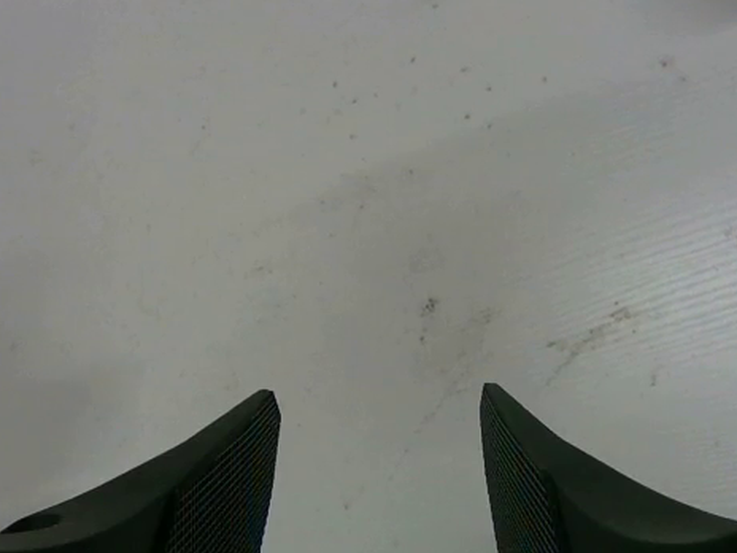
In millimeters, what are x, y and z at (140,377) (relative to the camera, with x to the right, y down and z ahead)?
(-149, 66, 412)

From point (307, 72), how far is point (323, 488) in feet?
0.847

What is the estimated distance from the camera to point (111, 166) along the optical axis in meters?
0.471

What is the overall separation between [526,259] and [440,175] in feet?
0.232

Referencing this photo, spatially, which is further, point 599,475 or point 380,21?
point 380,21

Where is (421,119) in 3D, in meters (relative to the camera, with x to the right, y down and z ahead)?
(0.031, -0.090, 0.367)

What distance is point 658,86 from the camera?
1.023 ft

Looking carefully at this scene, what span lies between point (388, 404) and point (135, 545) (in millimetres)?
267

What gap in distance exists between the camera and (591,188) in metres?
0.314

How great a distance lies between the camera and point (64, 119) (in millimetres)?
507

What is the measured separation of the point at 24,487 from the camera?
17.09 inches

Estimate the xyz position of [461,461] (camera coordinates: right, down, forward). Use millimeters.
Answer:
(47, 93, 308)

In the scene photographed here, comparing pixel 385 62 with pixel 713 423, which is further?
pixel 385 62

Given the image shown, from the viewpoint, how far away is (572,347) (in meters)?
0.298

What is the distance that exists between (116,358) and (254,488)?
0.334 m

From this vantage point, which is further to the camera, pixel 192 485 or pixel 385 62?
pixel 385 62

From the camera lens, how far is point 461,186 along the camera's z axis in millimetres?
345

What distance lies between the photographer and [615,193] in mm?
308

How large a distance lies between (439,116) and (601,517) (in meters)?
0.316

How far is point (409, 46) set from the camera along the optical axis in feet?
1.256

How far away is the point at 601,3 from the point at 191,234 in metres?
0.282

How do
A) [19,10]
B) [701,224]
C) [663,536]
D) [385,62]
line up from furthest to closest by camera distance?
[19,10] → [385,62] → [701,224] → [663,536]

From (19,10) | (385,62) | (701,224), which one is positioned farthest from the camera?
(19,10)
